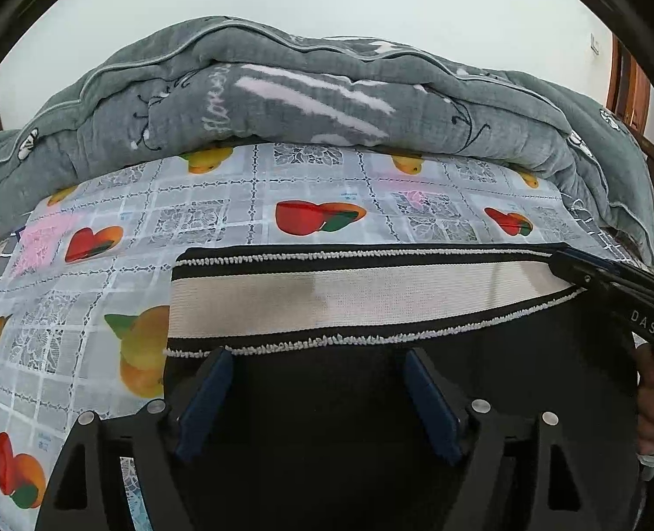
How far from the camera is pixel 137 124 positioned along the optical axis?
251 millimetres

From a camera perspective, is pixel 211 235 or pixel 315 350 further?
pixel 211 235

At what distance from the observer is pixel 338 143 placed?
296 millimetres

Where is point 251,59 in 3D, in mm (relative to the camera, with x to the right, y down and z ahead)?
(-86, -247, 241)

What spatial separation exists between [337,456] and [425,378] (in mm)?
45

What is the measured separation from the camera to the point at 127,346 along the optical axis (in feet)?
0.406

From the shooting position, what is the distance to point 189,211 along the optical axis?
0.235 m

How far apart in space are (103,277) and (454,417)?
24.6 centimetres

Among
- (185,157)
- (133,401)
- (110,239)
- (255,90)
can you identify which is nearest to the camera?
(133,401)

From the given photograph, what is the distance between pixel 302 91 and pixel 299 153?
75 mm

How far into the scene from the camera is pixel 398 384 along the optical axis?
103 mm

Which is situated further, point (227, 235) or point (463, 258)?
point (227, 235)

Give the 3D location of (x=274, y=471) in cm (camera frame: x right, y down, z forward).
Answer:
(-1.9, 7.7, 7.8)

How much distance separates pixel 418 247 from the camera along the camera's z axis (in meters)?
0.132

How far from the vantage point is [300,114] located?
0.257 metres

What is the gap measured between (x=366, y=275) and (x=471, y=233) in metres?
0.185

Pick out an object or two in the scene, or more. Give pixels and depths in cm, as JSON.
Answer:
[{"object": "bulky grey quilt", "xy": [323, 89], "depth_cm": 24.9}, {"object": "fruit-print sheet", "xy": [105, 197], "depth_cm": 23.8}, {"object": "wide white-and-black striped waistband", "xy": [344, 298], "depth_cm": 12.0}]

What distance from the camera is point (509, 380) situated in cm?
10.4
